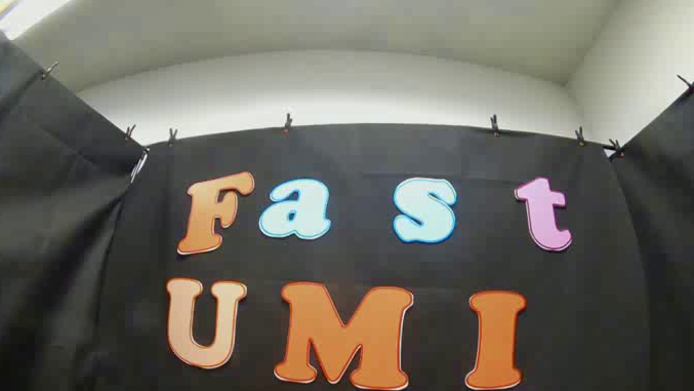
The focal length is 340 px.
> Compute the norm of the vector from the spot at [413, 228] to the spot at [135, 233].
A. 98.9 centimeters
B. 202.6 centimeters
A
> Compute the norm of the vector from the spot at [228, 165] to the spot at [386, 26].
A. 228.0 centimeters
B. 321.3 centimeters
C. 452.7 centimeters
D. 161.8 centimeters
D
> Compute the norm of the vector from the spot at [520, 150] to the spot at [246, 158].
A. 102.8 centimeters
B. 41.6 centimeters
C. 65.4 centimeters
D. 161.7 centimeters
A
> What distance is the spot at [135, 233] from the camera at?
A. 107.4 centimeters
B. 49.5 centimeters
A
> Answer this for the image: the spot at [413, 228] closer to the camera than the spot at [520, 150]?
A. Yes
B. No
A
